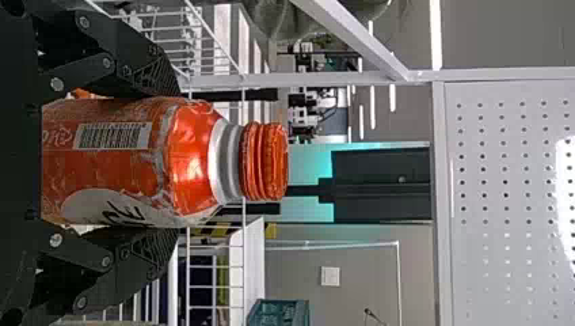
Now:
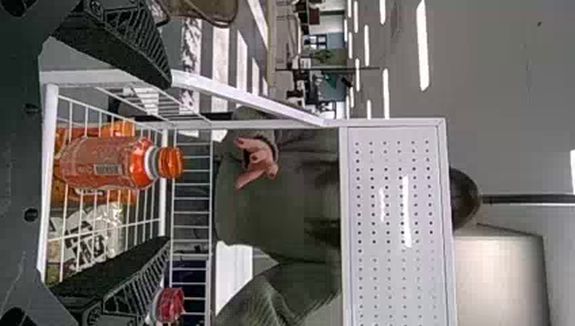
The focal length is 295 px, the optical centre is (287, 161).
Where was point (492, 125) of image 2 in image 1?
hidden
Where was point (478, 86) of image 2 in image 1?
[500, 65]
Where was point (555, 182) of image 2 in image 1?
out of view
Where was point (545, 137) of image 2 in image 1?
out of view
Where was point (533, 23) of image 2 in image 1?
out of view
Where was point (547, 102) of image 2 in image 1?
out of view
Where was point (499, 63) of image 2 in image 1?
[527, 39]
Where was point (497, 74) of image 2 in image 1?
[523, 51]
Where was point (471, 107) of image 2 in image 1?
hidden
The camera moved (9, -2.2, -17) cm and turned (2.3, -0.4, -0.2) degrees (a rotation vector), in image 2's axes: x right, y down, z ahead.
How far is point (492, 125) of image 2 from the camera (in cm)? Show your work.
In image 1: hidden, so can't triangulate
Estimated depth: about 246.0 cm
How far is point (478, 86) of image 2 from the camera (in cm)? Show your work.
In image 1: (500, 65)
Lens distortion: small
Corrected for the turn = (500, 65) rotated by (-2.3, 0.4, 0.2) degrees = (501, 78)
Shift in x = 501 - 478 = 23 px
Pixels from centre = 501 - 287 = 214 px
Depth = (focal length * move right - pixels from centre * move ahead) / shift = (295 * 9 - 214 * (-17)) / 23 = (2655 - (-3638)) / 23 = 6293 / 23 = 273.6 cm
